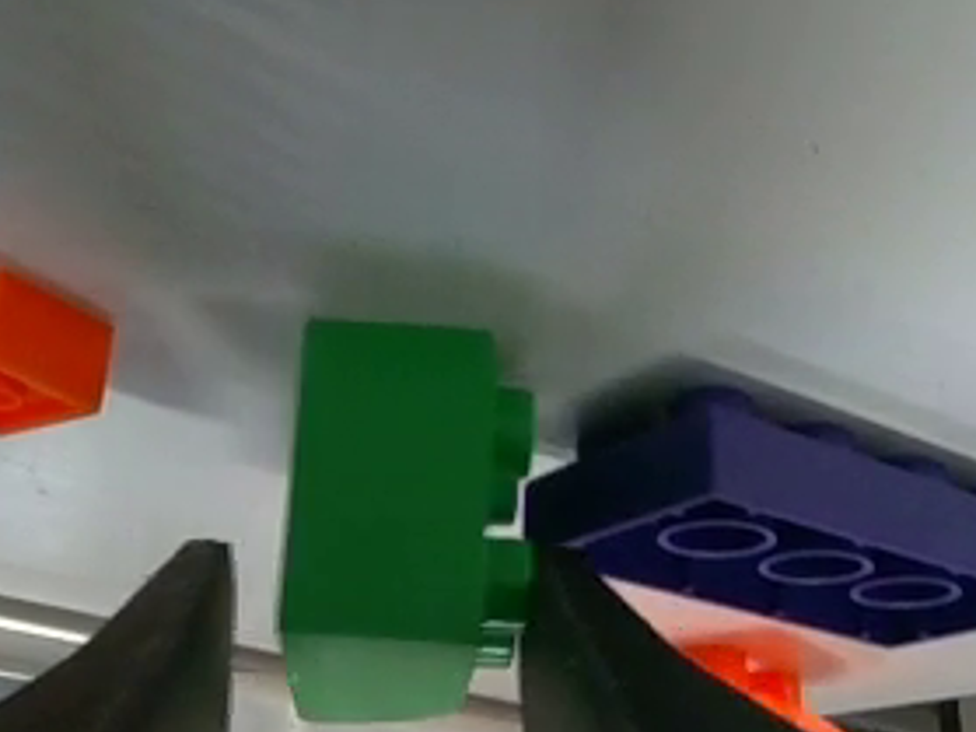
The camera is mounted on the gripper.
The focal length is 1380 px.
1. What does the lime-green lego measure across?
~1.9 cm
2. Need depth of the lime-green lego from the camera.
~13.2 cm
